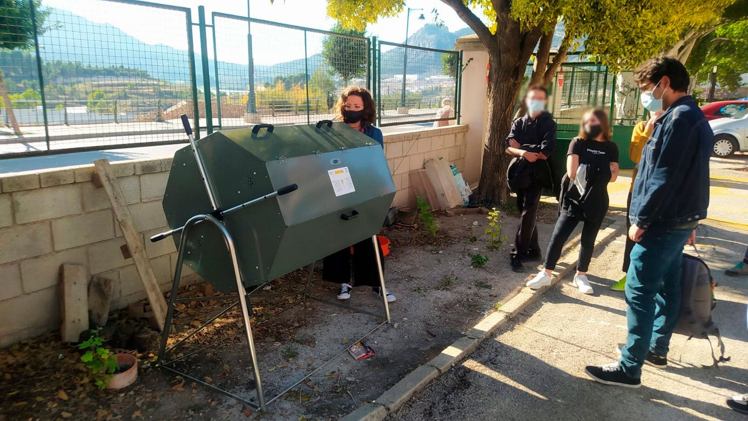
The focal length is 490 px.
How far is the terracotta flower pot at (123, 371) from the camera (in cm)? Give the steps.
Edge pixels: (121, 353), (121, 389)
Actual span ≈ 22.3 cm
Span in the image = 389 − 353 = 36 px
Distance = focal length × actual span ÷ span in the image = 490 × 22.3 ÷ 36 = 303.5 cm
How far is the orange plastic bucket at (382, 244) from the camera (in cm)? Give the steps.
Edge pixels: (349, 247), (390, 250)
Actual span ≈ 41.3 cm
Span in the image = √((390 − 349)² + (250 − 247)²) = 41 px
Distance = focal length × actual span ÷ span in the image = 490 × 41.3 ÷ 41 = 493.6 cm
